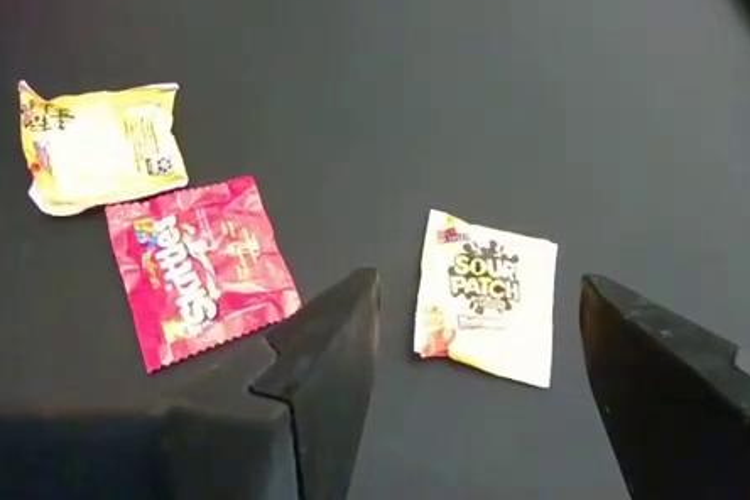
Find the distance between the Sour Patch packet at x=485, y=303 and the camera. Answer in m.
0.285 m

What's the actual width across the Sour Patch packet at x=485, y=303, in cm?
7.2 cm

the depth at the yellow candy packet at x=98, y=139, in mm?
278 mm

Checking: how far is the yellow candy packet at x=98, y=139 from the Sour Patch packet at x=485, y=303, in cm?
21.5 cm

